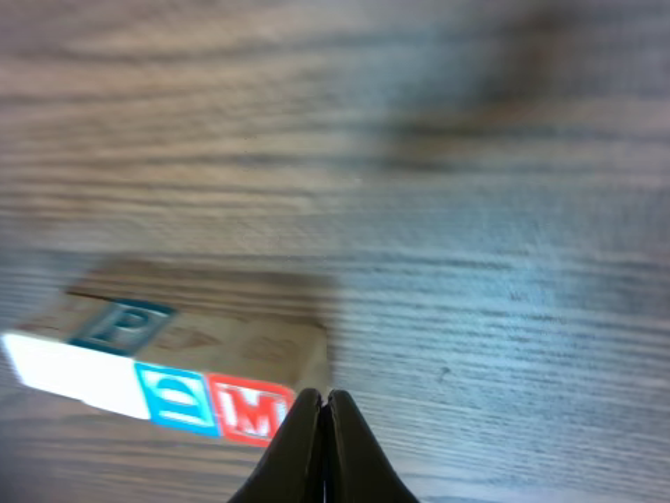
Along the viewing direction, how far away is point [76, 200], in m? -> 0.165 meters
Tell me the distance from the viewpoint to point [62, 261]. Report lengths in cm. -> 18.4 centimeters
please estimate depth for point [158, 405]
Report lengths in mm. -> 157 millimeters
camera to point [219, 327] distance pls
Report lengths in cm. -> 16.4 centimeters
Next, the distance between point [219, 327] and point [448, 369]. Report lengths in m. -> 0.081 meters
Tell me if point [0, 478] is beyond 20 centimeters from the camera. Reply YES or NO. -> YES
